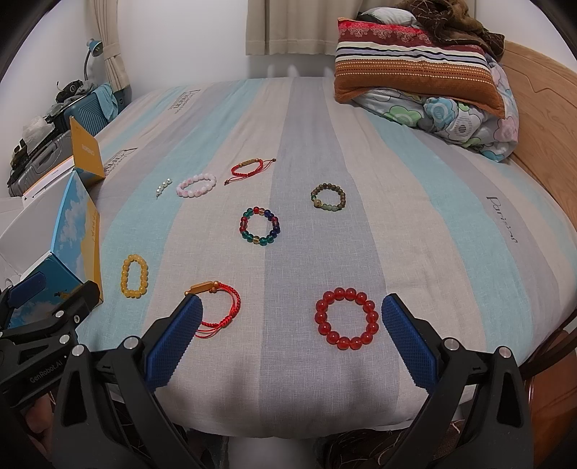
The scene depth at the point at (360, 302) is 0.24 m.
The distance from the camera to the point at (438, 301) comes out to 0.24 m.
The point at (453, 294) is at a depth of 0.24 m.
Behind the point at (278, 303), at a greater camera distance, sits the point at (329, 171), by 0.17 m.
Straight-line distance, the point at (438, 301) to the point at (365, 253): 0.12 m.
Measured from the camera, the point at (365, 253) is 0.29 m away.
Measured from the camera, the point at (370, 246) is 0.29 m away.
